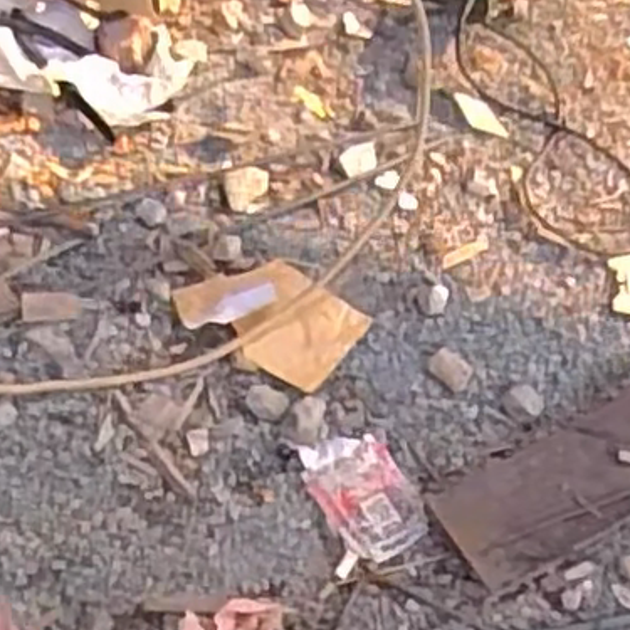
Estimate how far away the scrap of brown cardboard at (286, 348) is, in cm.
99.0
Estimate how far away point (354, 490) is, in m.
0.879
